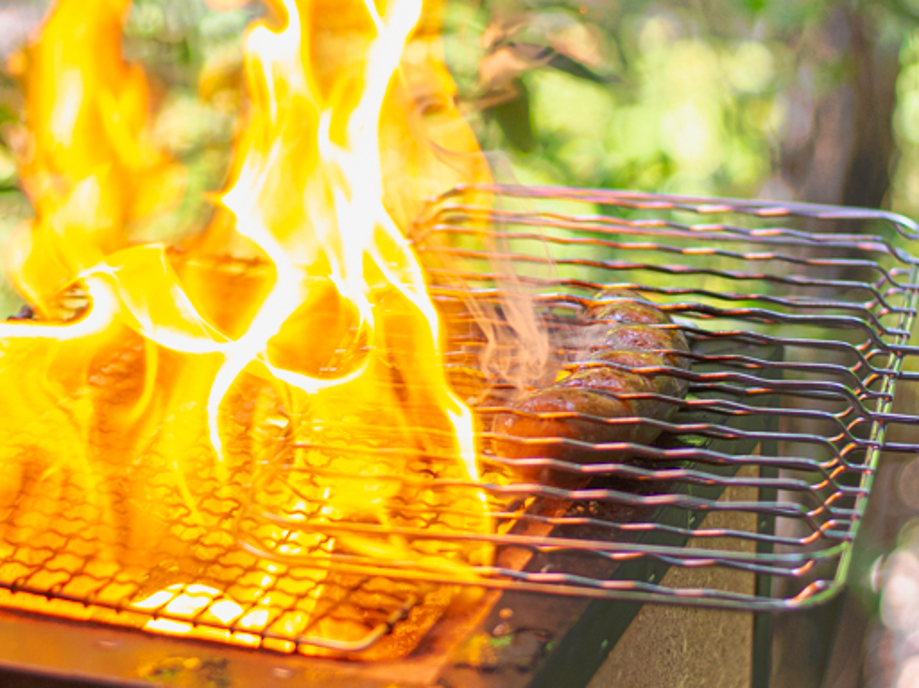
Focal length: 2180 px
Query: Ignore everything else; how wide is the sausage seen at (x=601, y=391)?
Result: 1.3 in.
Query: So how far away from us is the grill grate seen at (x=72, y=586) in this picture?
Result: 24.7 in.
